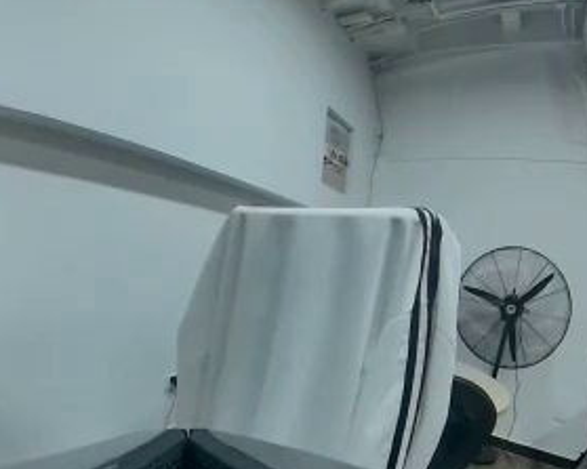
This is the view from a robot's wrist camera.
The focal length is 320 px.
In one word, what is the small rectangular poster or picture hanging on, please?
Wall
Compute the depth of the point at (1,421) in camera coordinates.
765 millimeters
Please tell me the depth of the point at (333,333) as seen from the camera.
340 millimeters
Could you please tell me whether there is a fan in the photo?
Yes, there is a fan in the photo.
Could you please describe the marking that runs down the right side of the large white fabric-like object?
Dark vertical stripes
